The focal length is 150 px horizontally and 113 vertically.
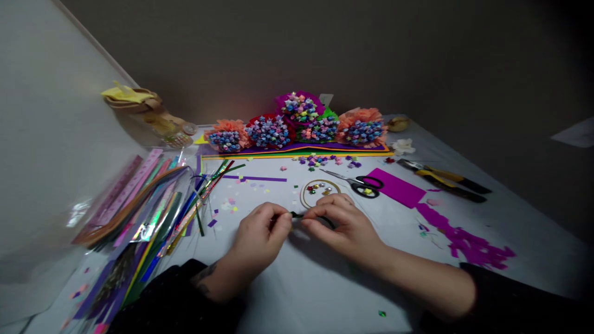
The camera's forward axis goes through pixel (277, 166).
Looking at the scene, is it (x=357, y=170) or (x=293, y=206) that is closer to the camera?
(x=293, y=206)

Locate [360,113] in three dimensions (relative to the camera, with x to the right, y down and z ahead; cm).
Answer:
(19.3, -16.5, 34.0)

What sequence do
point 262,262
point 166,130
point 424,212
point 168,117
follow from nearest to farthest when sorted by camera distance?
point 262,262
point 424,212
point 168,117
point 166,130

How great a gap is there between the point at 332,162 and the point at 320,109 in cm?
16.7

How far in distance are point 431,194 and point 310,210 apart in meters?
0.281

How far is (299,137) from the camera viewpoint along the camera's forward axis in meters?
0.381

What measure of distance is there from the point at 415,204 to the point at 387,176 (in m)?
0.086

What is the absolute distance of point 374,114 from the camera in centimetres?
34.4

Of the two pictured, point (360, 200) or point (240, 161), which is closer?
point (360, 200)

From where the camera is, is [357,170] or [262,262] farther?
[357,170]

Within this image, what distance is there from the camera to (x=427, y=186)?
1.010ft

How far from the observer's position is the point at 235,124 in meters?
0.350

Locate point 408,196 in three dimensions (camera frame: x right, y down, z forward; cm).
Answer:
(26.2, 7.8, 29.3)

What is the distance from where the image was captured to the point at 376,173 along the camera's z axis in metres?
0.333

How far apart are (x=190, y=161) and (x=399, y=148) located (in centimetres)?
52.4

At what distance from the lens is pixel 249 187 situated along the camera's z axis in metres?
0.327

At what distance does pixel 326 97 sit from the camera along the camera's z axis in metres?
0.431

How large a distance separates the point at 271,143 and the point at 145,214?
318 mm

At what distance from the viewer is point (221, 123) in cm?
34.8

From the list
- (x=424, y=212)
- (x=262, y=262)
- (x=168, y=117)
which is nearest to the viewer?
(x=262, y=262)

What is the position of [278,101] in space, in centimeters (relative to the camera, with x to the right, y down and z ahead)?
(0.1, -20.7, 34.4)

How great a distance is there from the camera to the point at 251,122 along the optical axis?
1.154 ft

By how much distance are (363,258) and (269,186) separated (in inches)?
8.28
